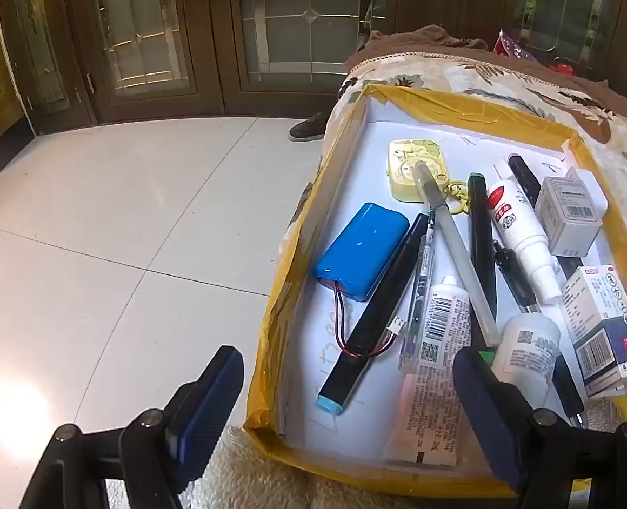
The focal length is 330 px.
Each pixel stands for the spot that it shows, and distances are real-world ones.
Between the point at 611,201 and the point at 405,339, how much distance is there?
0.728ft

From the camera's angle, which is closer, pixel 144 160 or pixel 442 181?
pixel 442 181

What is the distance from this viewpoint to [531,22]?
0.702 m

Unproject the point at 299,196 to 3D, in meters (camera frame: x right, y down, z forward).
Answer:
(-0.039, -0.157, 0.901)

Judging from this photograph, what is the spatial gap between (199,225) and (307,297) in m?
0.743

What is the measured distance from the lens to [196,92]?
49.07 inches

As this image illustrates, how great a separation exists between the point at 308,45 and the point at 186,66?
0.538m

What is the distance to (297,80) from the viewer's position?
3.697 ft

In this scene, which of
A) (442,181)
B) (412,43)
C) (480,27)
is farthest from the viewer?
(480,27)

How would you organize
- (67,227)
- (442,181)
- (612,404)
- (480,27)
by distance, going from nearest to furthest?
(612,404)
(442,181)
(480,27)
(67,227)

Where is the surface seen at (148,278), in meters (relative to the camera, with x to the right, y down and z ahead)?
(-0.411, 0.056, 0.755)

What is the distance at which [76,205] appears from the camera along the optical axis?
995mm

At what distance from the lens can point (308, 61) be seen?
105.9cm

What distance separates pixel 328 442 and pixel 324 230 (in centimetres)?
13.1

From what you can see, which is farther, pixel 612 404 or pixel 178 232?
pixel 178 232

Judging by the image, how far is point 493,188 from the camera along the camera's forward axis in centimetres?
21.3

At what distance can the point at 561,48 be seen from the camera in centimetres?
71.9

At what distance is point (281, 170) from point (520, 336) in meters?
0.919

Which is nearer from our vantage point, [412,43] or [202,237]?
[412,43]

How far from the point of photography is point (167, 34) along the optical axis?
1.054 m

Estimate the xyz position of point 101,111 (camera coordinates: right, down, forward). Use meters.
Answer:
(-1.163, -0.760, 1.411)

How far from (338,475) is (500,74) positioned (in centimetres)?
58.4

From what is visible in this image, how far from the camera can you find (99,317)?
685mm
